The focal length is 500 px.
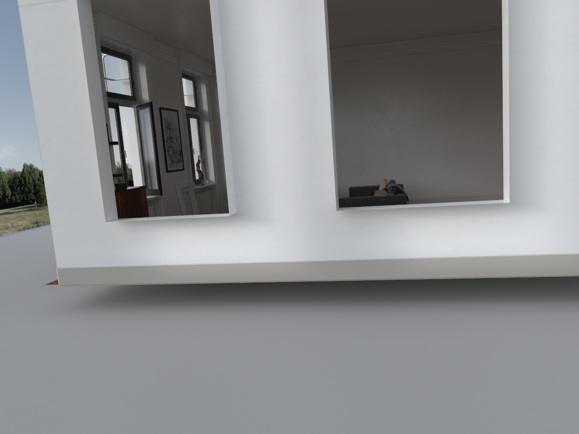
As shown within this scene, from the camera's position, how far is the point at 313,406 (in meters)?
3.95

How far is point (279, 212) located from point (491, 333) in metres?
2.73

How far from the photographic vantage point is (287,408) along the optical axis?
12.9 ft

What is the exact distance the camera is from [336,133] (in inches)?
497

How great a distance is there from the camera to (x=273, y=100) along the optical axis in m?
5.94

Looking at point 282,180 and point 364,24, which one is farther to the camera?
point 364,24

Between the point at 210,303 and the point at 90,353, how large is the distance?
1.88 meters

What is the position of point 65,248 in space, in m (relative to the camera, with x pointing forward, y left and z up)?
(6.82, 3.04, -0.28)

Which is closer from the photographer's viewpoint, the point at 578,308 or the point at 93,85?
the point at 578,308

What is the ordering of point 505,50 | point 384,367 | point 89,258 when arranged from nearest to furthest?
1. point 384,367
2. point 505,50
3. point 89,258

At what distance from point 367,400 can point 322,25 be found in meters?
4.06

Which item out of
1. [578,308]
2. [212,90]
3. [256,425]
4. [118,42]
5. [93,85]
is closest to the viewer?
[256,425]

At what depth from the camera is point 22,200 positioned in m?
10.9

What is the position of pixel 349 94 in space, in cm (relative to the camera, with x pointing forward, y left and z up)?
(1241, -149, 330)

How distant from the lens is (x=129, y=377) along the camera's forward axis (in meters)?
4.72

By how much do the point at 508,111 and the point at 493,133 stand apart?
7233 mm

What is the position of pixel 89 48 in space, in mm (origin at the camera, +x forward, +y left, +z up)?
(6119, 2440, 2187)

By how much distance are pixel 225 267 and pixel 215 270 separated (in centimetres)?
15

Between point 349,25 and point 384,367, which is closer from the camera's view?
point 384,367

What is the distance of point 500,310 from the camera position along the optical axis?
19.0 ft

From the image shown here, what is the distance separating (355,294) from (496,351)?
2.39 metres

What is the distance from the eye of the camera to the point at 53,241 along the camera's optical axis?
6836 mm

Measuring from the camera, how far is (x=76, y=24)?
6263 millimetres
